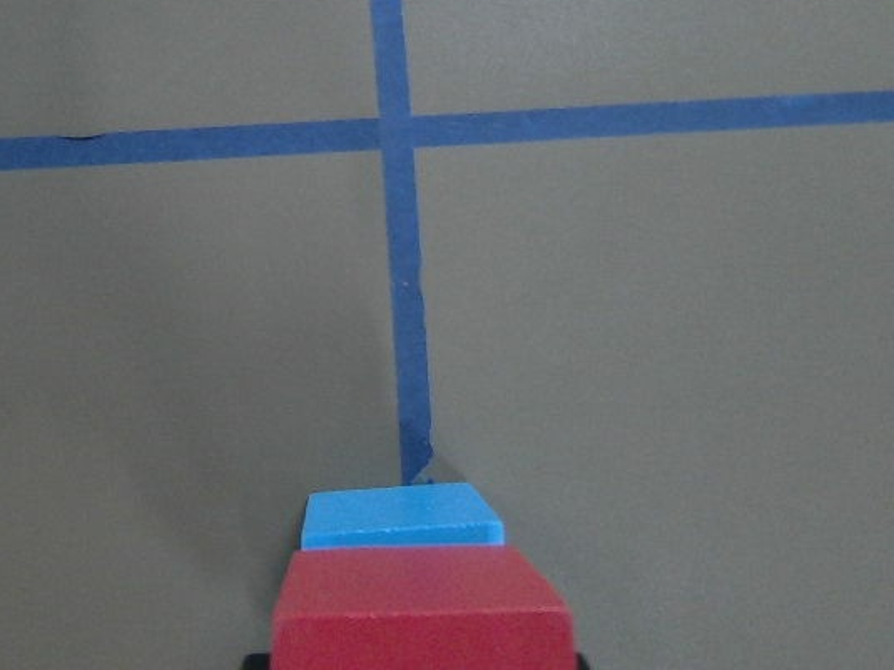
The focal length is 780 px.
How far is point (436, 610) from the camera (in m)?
0.140
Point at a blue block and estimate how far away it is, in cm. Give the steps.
Position in the image: (431, 512)
Edges: (305, 518), (496, 513)
Size in pixels = √((496 - 305)² + (518 - 513)²) = 191 px
Real size ≈ 4.9 cm
Depth = focal length × real size / size in pixels = 780 × 4.9 / 191 = 20.0 cm
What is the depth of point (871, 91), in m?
0.243
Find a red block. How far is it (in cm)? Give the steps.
Position in the image: (356, 607)
Edges: (276, 608), (567, 608)
Size in pixels = 567 - 276 = 291 px
Real size ≈ 5.3 cm
Depth = focal length × real size / size in pixels = 780 × 5.3 / 291 = 14.2 cm
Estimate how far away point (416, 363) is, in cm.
23.5
